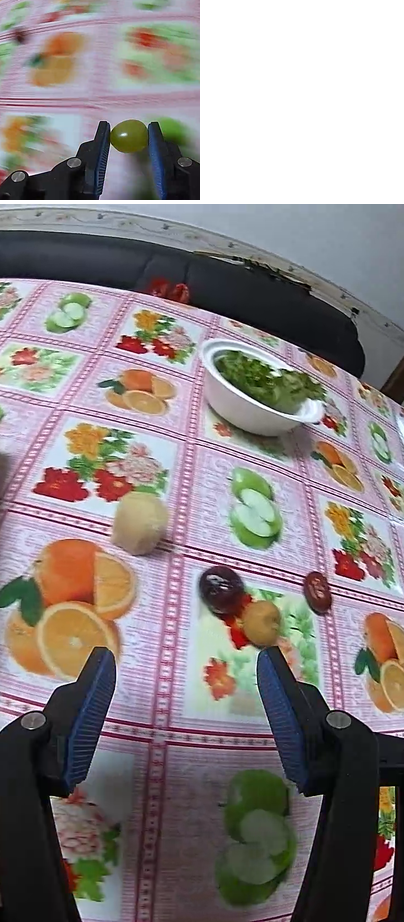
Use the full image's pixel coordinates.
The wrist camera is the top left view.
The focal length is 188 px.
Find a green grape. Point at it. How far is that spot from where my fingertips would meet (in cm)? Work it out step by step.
Where the fingertips would meet: pixel (129, 130), depth ≈ 12.9 cm
Green grape: pixel (129, 136), depth ≈ 11.7 cm
Forward = object depth - fingertip depth = 11.7 - 12.9 = -1.2 cm
Right of the fingertips ≈ 0.0 cm
Down from the fingertips ≈ 0.0 cm
Distance = √(forward² + right² + down²) = √((-1.2)² + 0.0² + 0.0²) = 1.2 cm
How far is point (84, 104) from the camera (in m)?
0.173
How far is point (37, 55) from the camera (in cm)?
22.1
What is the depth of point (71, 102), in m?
0.176
